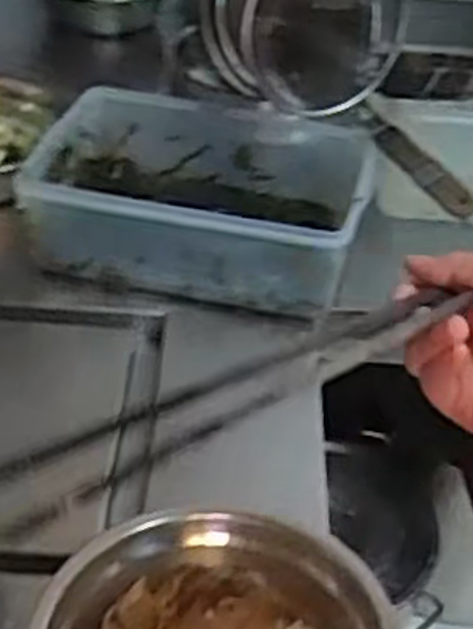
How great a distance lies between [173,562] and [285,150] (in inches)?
18.78

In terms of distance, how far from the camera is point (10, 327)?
80.7 centimetres

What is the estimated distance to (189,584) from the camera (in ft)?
1.924

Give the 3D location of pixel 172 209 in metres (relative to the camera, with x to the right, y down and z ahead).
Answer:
(-0.049, -0.080, 0.788)

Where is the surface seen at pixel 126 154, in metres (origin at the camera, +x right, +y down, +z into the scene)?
(-0.106, -0.154, 0.995)

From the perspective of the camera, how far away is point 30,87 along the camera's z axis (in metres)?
1.013

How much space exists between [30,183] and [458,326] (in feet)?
1.483

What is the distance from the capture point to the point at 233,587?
0.597 meters

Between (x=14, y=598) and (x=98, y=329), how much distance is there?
0.258 meters

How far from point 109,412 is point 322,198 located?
305 mm

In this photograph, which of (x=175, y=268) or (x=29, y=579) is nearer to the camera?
(x=29, y=579)

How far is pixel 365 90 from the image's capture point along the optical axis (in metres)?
0.929

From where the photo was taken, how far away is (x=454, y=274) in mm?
481

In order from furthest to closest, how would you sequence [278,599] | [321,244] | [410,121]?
[410,121], [321,244], [278,599]

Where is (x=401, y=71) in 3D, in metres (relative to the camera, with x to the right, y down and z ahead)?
(0.144, -0.211, 0.885)

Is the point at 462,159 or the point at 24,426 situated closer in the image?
the point at 24,426

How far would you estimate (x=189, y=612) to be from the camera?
566 mm

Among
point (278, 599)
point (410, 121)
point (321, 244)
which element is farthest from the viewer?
point (410, 121)

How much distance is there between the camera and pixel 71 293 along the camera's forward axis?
2.740ft

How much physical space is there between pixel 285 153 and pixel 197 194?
0.301 feet

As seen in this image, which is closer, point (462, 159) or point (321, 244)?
point (321, 244)

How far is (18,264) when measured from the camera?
853mm

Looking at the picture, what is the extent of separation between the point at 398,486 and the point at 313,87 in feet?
1.932
